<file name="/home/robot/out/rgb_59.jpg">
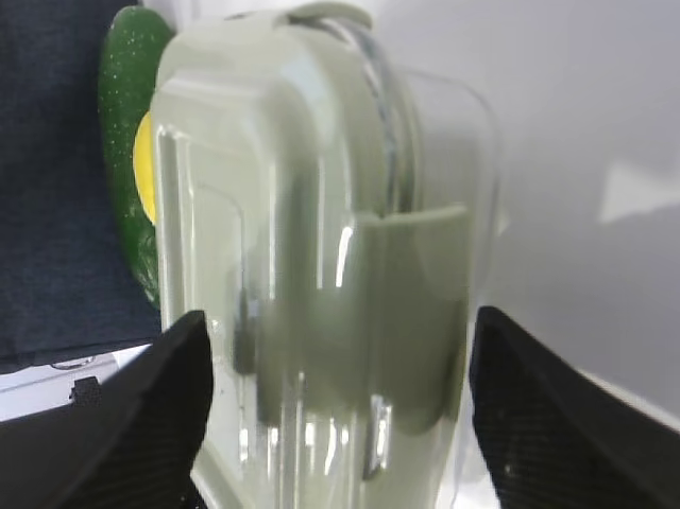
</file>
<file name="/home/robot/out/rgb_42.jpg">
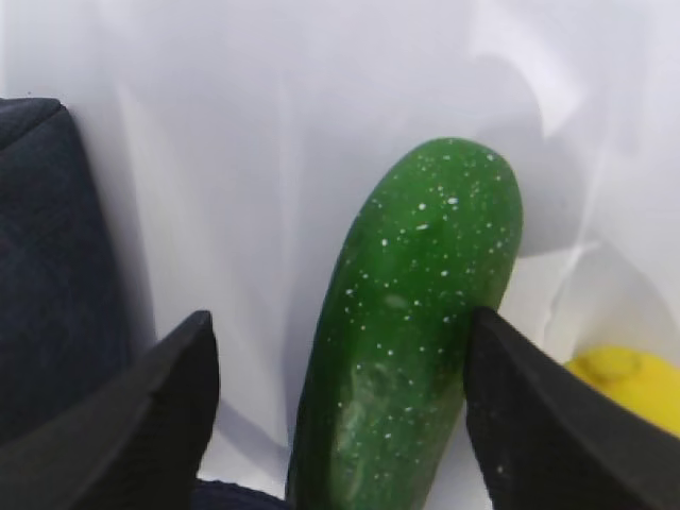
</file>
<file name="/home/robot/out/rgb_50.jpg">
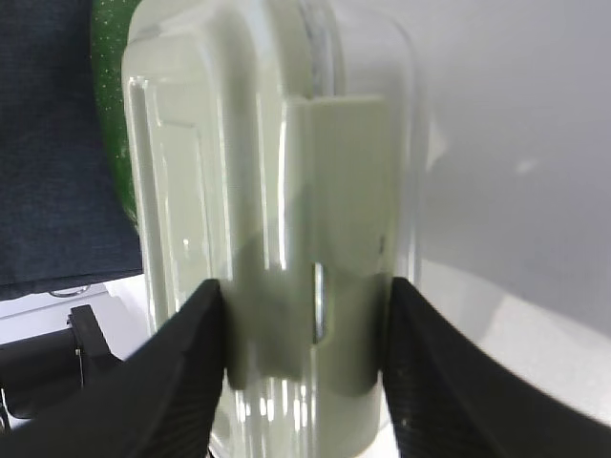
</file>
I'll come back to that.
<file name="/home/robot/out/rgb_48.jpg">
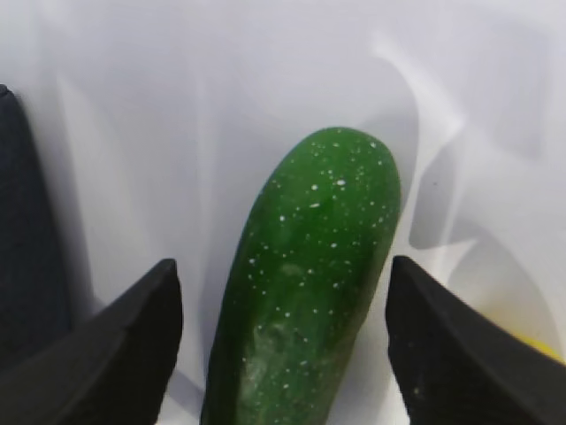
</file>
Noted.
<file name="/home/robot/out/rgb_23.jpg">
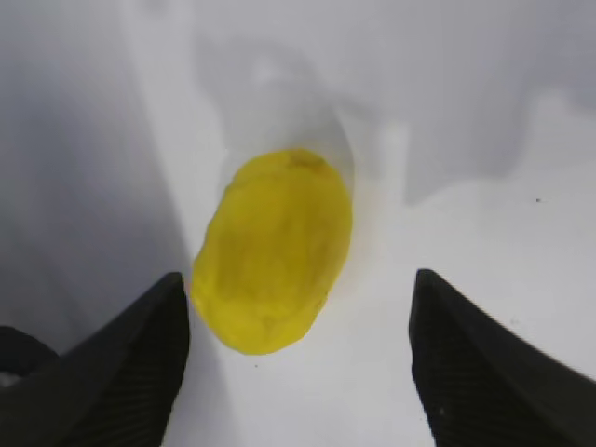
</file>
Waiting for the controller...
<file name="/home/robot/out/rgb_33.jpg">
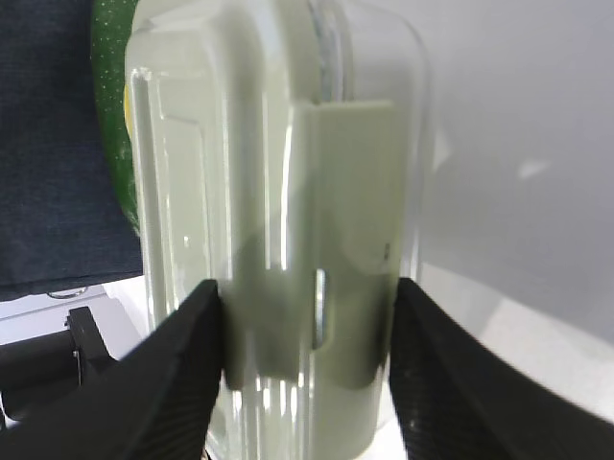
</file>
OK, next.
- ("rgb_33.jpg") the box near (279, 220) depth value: 97 millimeters
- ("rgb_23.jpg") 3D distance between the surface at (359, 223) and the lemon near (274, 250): 45 millimeters
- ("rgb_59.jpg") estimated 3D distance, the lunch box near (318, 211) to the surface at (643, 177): 64 millimeters
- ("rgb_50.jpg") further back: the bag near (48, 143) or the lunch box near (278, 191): The bag
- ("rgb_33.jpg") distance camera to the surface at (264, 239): 102 millimeters
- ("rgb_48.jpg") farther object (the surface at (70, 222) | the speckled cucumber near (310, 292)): The surface at (70, 222)
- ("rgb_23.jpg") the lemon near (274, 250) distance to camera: 136 millimeters
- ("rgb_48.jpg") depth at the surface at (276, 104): 151 millimeters
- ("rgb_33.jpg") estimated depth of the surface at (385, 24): 146 millimeters
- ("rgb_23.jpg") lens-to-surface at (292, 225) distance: 138 millimeters
